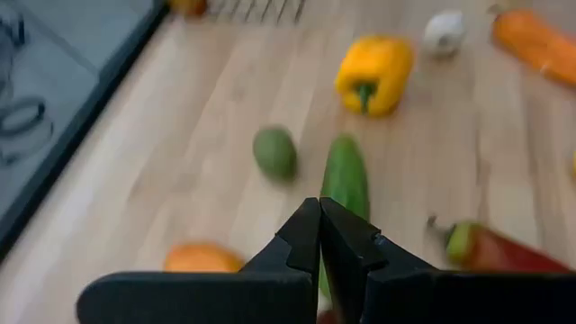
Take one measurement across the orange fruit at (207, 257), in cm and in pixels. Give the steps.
Actual size ≈ 6.1 cm
Edge pixels: (166, 257), (238, 257)
Size in the image = 238 - 166 = 72 px
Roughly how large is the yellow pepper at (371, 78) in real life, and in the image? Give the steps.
Actual size ≈ 8.1 cm
Edge pixels: (360, 111), (386, 37)
Size in the image = √((386 - 360)² + (111 - 37)²) = 78 px
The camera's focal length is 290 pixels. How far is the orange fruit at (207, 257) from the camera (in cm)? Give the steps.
Distance = focal length · actual size / size in the image = 290 · 6.1 / 72 = 24.6 cm
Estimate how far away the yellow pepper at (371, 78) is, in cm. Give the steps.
Distance = focal length · actual size / size in the image = 290 · 8.1 / 78 = 30.1 cm
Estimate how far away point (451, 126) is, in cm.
32.2
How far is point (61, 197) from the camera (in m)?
0.359
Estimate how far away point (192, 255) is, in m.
0.239
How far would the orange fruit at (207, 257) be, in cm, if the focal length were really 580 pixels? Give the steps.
Distance = focal length · actual size / size in the image = 580 · 6.1 / 72 = 49.1 cm
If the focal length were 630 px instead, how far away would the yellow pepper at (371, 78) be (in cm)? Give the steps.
Distance = focal length · actual size / size in the image = 630 · 8.1 / 78 = 65.4 cm
